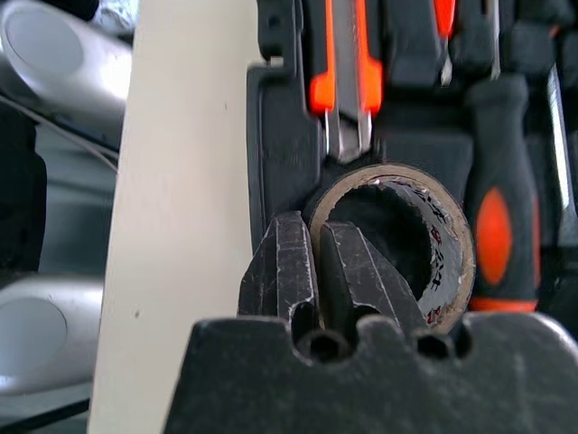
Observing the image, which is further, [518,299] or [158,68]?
[158,68]

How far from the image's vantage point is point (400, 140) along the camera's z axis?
5.05 inches

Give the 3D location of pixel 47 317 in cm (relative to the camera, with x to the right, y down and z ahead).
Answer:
(-18.5, 7.7, 27.6)

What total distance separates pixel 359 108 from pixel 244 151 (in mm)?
45

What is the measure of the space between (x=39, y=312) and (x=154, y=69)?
23.2 cm

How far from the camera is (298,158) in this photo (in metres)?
0.13

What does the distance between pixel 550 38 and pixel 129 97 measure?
0.16m

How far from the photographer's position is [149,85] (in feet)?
0.47

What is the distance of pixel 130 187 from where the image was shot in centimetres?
13.6

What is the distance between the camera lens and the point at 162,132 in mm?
139

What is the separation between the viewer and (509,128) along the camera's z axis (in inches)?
4.98

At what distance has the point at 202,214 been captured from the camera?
13.4 cm

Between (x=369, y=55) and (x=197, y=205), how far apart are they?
0.09 metres

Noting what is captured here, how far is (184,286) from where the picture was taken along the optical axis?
0.13 metres

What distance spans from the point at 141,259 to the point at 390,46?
12.0cm

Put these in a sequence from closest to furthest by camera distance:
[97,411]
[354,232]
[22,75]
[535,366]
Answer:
[535,366] → [354,232] → [97,411] → [22,75]

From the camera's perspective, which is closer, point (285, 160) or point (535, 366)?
point (535, 366)

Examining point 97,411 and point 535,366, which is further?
point 97,411

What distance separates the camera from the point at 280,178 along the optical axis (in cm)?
12.7

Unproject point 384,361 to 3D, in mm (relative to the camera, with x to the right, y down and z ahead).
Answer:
(15, 22, 56)

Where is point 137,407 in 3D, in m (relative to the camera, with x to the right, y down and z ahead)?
(-0.052, 0.065, 0.124)

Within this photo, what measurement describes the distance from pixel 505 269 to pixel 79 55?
0.35m

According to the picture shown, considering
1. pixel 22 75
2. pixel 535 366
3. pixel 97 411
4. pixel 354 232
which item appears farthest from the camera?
pixel 22 75
